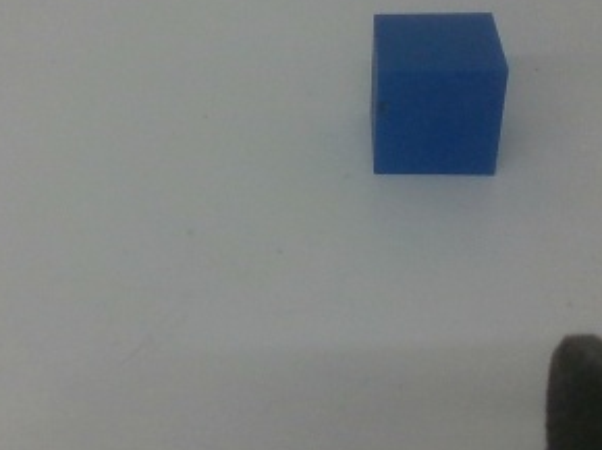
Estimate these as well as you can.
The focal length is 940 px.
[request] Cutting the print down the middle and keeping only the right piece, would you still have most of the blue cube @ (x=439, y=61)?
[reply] yes
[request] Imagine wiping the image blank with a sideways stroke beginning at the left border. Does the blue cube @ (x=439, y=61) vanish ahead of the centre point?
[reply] no
